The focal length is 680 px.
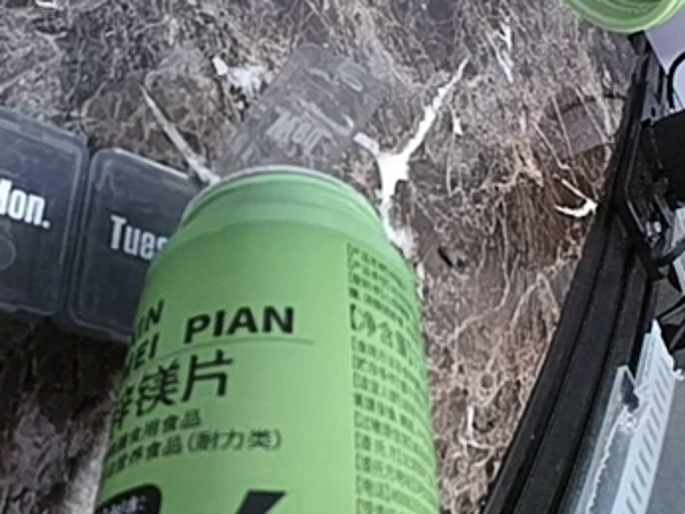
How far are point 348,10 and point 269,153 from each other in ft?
0.281

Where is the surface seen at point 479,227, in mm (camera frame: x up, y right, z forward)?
(12, 56, 276)

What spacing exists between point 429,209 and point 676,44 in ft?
1.674

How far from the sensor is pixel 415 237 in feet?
0.802

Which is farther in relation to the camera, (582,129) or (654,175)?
(654,175)

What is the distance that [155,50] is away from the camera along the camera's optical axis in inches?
7.13

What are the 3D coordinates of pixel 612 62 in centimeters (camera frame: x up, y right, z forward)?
(14.6, 21.5, 49.2)

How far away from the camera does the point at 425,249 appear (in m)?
0.246

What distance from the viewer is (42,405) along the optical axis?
0.442 feet

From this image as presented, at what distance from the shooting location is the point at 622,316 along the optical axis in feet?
1.195

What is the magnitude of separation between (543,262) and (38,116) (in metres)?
0.234

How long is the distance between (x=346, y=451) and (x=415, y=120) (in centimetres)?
20.4

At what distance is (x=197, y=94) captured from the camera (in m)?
0.189

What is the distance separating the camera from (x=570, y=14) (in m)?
0.456

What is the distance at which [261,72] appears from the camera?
0.209 m

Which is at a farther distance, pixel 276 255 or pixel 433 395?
pixel 433 395

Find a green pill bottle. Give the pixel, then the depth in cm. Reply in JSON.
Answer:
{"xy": [273, 399], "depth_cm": 8.0}

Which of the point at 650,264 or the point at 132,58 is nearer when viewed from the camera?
the point at 132,58
